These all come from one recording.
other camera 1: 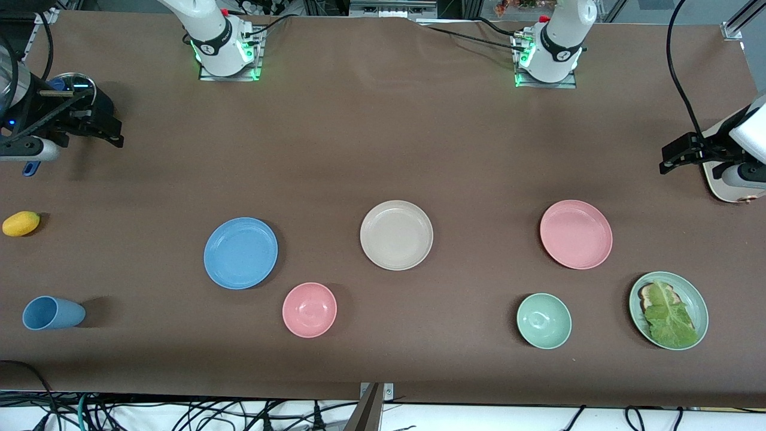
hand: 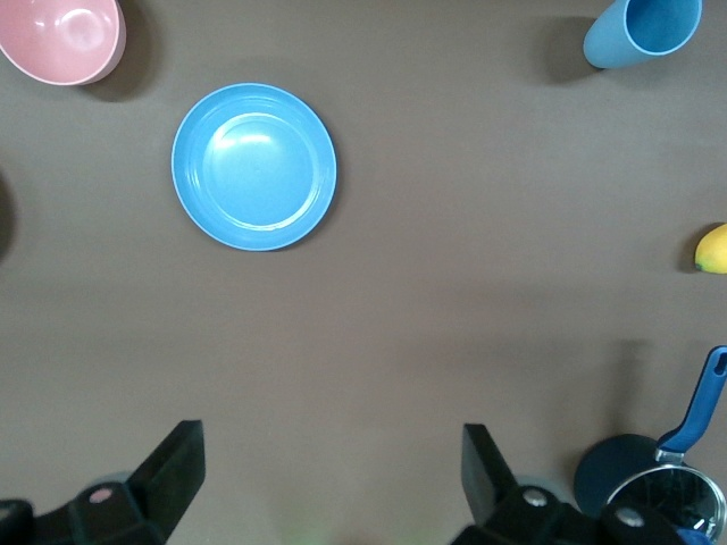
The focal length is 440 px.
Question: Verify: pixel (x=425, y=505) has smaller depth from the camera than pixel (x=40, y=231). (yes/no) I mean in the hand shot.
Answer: No

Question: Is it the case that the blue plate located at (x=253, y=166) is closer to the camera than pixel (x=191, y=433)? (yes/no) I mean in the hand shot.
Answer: No

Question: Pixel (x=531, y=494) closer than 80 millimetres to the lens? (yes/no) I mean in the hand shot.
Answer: No

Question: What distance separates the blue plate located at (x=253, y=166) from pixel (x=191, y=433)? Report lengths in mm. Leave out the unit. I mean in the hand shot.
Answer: 456

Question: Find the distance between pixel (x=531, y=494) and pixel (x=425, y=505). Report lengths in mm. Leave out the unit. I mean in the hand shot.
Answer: 630

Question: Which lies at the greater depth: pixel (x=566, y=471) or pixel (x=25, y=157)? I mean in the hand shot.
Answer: pixel (x=566, y=471)

